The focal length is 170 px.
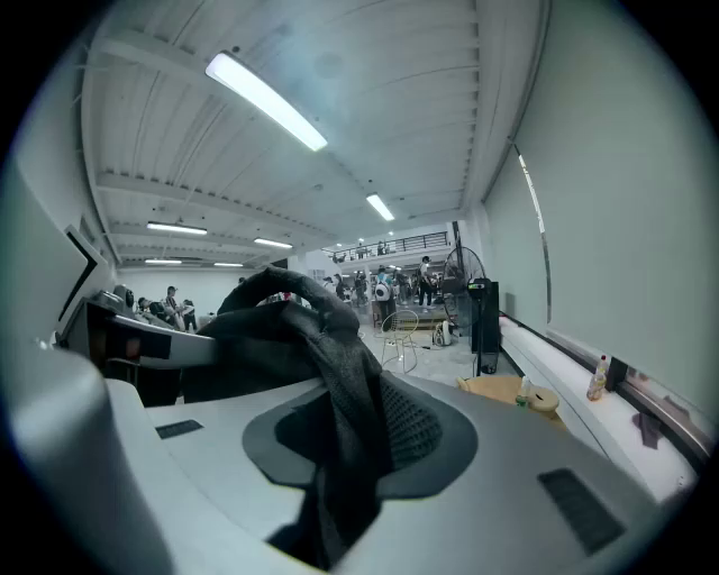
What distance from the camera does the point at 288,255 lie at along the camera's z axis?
5584mm

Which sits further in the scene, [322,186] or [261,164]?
[322,186]

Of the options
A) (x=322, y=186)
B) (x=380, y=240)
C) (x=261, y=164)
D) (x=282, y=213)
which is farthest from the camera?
(x=380, y=240)

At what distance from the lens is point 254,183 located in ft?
8.154

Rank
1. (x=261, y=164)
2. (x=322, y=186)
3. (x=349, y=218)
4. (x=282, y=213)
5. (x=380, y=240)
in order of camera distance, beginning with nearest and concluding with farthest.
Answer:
(x=261, y=164), (x=322, y=186), (x=282, y=213), (x=349, y=218), (x=380, y=240)

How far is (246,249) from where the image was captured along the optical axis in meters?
5.522

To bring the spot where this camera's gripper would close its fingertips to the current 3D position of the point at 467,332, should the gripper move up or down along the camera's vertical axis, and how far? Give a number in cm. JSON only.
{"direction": "down", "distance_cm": 92.1}

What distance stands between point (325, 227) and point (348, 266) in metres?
1.422

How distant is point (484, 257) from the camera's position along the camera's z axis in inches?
124.96

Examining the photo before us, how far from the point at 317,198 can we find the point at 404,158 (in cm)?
193.2

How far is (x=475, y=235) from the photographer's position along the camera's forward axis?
3437 mm

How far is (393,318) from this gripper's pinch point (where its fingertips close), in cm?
461.0

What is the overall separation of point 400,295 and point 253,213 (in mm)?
4505

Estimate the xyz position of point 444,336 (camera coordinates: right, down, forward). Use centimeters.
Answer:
(160.8, 90.9, 303.2)

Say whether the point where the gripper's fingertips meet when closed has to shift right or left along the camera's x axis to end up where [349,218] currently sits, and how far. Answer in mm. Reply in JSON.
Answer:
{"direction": "left", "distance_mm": 292}

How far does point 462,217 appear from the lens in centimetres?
422.3

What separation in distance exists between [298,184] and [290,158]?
686mm

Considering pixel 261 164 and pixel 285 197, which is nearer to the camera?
pixel 261 164

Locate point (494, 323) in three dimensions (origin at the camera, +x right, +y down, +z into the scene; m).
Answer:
(2.229, 0.580, 2.381)

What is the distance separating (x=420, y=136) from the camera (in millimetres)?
1890

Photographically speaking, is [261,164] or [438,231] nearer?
[261,164]

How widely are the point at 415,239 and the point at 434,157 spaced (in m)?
2.916

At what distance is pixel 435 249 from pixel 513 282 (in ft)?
9.607

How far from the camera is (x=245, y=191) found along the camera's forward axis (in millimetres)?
2636

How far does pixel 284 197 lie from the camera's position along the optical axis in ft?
10.189

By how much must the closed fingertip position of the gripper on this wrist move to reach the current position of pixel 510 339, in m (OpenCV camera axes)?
(2.291, 0.719, 1.944)

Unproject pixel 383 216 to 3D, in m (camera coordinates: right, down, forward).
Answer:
(0.523, -1.671, 3.702)
